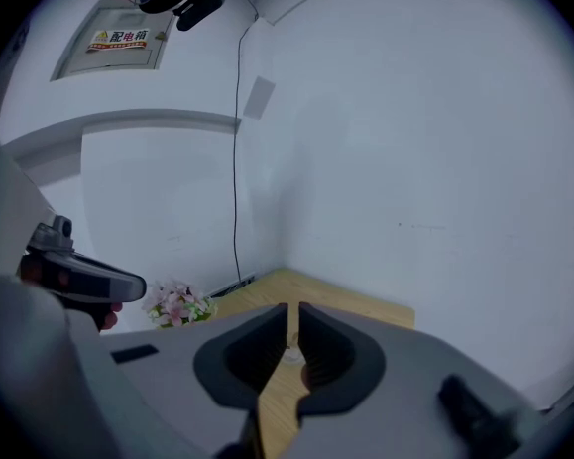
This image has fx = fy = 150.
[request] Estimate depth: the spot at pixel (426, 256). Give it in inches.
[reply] 13.1 inches
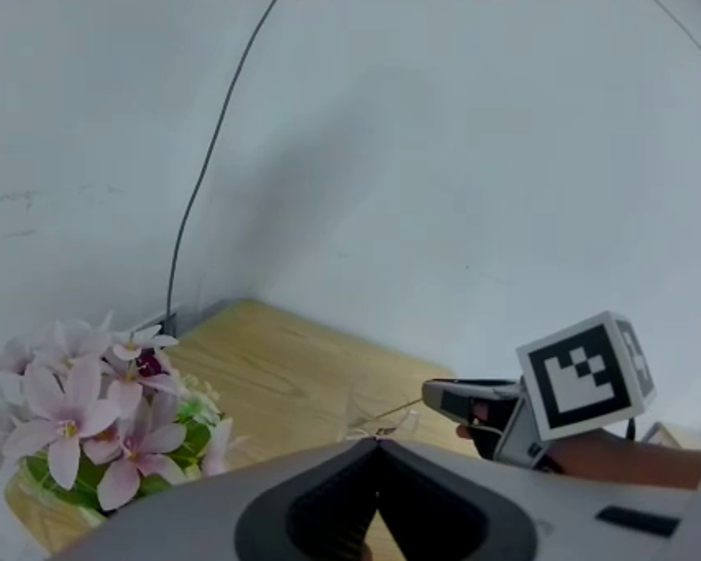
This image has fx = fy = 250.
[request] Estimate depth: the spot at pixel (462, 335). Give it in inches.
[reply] 23.6 inches
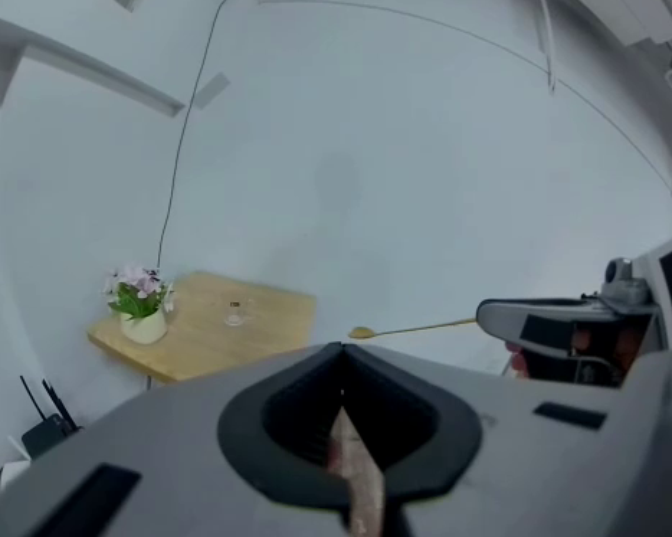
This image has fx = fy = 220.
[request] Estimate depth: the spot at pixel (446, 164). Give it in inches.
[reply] 32.6 inches
